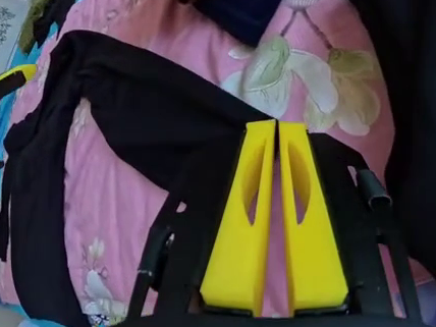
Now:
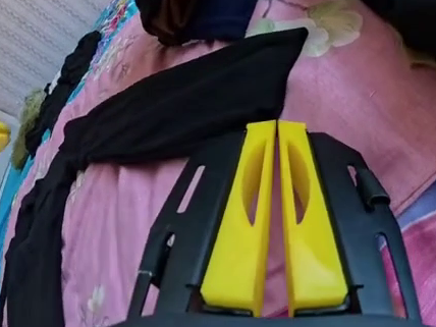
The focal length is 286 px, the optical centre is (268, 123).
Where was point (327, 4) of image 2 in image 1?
[353, 58]
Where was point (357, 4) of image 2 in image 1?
[382, 79]
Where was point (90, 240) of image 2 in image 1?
[91, 192]
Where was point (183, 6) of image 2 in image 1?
out of view
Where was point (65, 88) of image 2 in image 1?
out of view
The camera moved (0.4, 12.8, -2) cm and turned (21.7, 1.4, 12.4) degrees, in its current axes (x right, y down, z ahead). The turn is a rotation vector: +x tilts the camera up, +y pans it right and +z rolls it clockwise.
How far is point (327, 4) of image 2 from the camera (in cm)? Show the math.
Match in image 1: (353, 58)
Lens distortion: too large to triangulate
Depth ≈ 24.6 cm
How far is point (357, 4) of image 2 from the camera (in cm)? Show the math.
Match in image 1: (382, 79)
Lens distortion: too large to triangulate
Depth ≈ 22.4 cm
